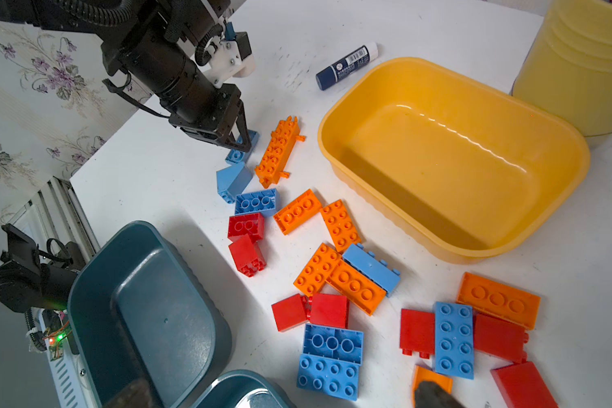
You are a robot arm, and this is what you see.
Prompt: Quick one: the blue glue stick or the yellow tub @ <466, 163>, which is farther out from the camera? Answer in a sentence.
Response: Of the yellow tub @ <466, 163> and the blue glue stick, the one farther from the camera is the blue glue stick.

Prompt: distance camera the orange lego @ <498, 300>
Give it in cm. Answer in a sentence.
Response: The orange lego @ <498, 300> is at a depth of 27.2 centimetres.

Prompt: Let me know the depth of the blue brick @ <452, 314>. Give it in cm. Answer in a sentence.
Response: The blue brick @ <452, 314> appears at a camera distance of 27.2 centimetres.

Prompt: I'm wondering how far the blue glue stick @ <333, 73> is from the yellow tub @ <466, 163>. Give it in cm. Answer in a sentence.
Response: distance from the yellow tub @ <466, 163> to the blue glue stick @ <333, 73> is roughly 23.5 centimetres

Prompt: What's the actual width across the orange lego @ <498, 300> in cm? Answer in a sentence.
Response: The width of the orange lego @ <498, 300> is 3.1 centimetres.

